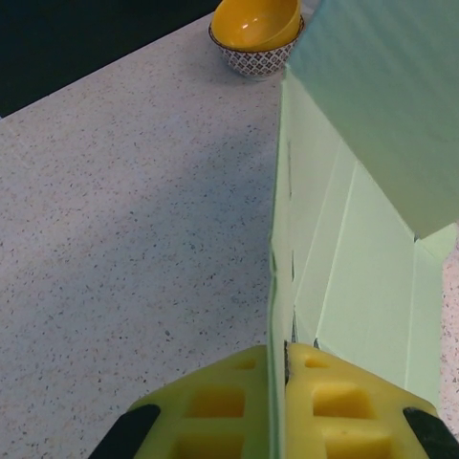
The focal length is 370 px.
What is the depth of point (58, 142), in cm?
46.2
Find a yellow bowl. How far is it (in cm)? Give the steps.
Pixel: (244, 24)
Edge pixels: (211, 25), (299, 25)
Apparent span = 299 - 211 = 88 px
True span ≈ 11.0 cm
Distance from the camera = focal length · true span / apparent span = 370 · 11.0 / 88 = 46.2 cm
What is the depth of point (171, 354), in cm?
31.1
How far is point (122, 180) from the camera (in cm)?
41.9
